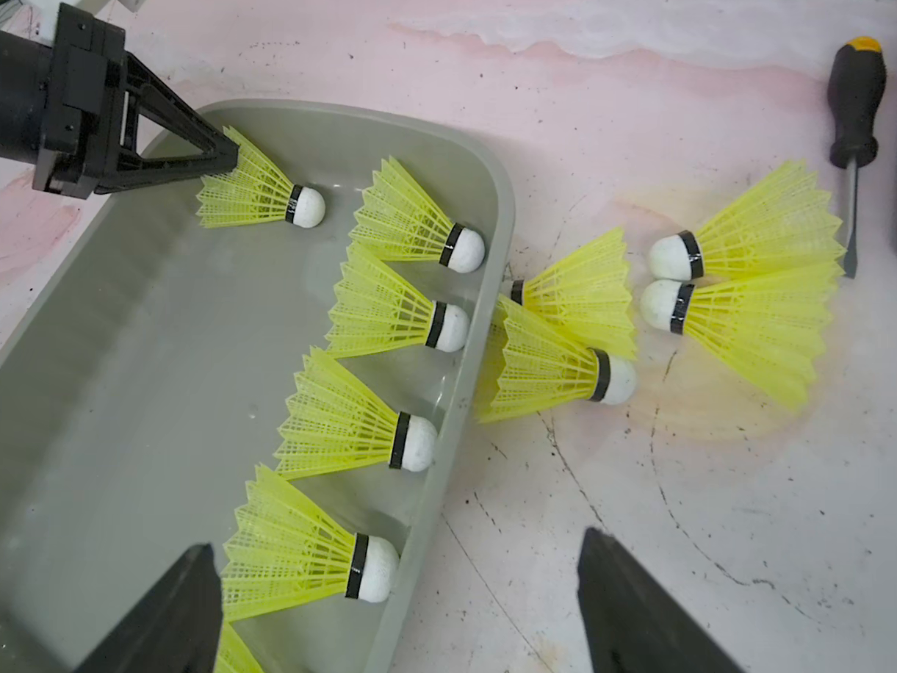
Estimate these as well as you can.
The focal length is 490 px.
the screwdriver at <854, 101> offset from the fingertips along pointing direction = 10 in.
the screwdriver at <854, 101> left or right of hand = Right.
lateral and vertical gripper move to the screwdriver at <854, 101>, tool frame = Right by 11 in, then up by 2 in.
